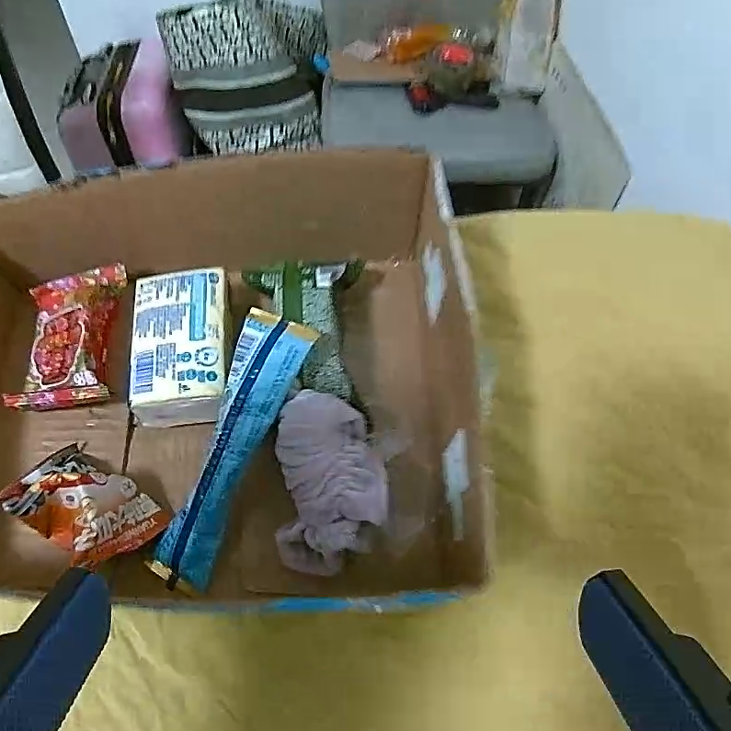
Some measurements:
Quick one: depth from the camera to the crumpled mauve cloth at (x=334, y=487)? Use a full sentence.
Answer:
From where the picture was taken, the crumpled mauve cloth at (x=334, y=487) is about 33.0 cm away.
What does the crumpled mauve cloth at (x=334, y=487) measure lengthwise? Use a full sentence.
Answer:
The length of the crumpled mauve cloth at (x=334, y=487) is about 11.3 cm.
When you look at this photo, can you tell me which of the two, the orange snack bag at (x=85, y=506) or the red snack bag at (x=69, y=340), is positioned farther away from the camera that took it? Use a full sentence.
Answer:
Comparing the red snack bag at (x=69, y=340) and the orange snack bag at (x=85, y=506), the more distant object is the red snack bag.
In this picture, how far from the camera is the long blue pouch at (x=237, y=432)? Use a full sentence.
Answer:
Looking through the camera, the long blue pouch at (x=237, y=432) is about 36.9 cm away.
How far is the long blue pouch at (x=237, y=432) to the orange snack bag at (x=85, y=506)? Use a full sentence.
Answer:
The distance from the long blue pouch at (x=237, y=432) to the orange snack bag at (x=85, y=506) is 11.3 cm.
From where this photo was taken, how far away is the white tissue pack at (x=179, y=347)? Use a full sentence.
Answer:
The white tissue pack at (x=179, y=347) has a depth from the camera of 38.1 cm.
